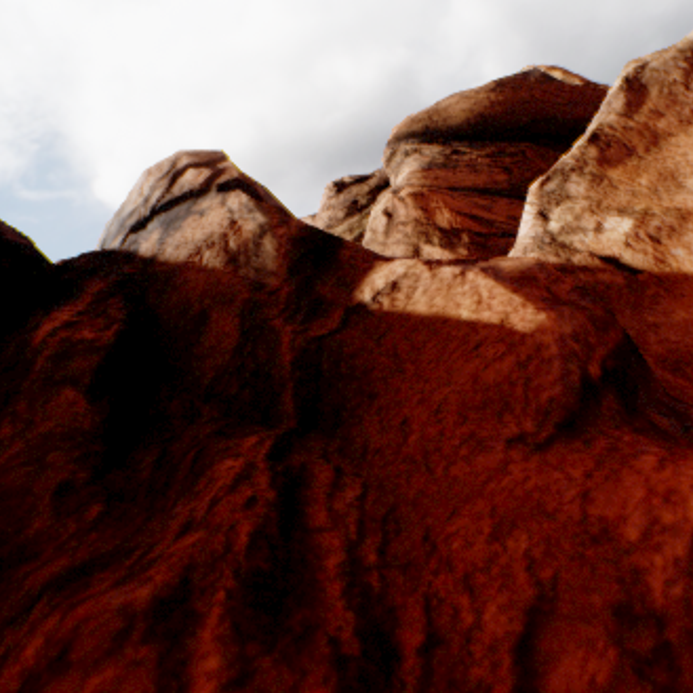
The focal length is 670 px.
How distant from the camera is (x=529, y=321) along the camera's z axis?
13.9 feet

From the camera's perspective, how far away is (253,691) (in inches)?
106

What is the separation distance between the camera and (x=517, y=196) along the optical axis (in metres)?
13.1

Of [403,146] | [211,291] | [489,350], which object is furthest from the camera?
[403,146]

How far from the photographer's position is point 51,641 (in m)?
2.88

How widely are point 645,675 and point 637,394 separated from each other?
2083 mm

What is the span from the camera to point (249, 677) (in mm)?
2741

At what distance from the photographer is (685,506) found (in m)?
3.02

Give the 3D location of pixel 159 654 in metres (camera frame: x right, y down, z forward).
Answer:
(-0.75, 1.25, 2.81)

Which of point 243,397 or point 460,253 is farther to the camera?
point 460,253

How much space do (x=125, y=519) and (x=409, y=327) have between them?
222cm

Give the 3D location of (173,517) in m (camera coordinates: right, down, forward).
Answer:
(-0.91, 0.93, 3.75)

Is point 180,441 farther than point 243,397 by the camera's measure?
No

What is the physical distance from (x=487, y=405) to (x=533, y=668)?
1651 mm

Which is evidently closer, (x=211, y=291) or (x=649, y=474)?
(x=649, y=474)

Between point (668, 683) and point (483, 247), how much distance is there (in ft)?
29.3

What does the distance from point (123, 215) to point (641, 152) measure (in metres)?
6.25

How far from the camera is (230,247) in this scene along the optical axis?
245 inches

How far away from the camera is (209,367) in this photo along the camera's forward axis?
5.19m

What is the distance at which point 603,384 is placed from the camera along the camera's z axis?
414 cm

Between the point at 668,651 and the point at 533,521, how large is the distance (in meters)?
0.82

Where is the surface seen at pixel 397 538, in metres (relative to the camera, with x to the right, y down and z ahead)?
(0.28, 1.02, 3.54)

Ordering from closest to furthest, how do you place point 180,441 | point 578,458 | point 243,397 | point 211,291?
point 578,458 → point 180,441 → point 243,397 → point 211,291
